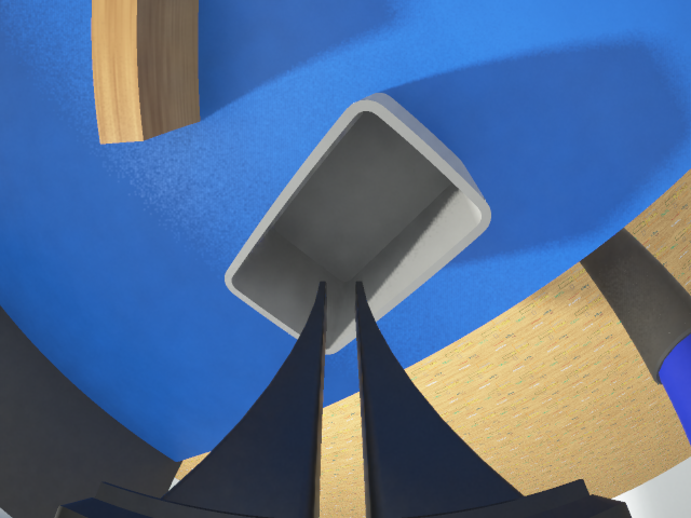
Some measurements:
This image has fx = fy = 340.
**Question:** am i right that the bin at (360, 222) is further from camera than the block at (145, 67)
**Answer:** yes

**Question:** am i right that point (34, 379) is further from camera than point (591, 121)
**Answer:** yes

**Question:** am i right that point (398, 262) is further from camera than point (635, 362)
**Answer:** no

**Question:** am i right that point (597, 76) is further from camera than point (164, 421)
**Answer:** no

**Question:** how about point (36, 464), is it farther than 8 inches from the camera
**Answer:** yes

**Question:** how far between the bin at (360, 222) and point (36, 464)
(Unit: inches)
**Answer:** 28.1 inches

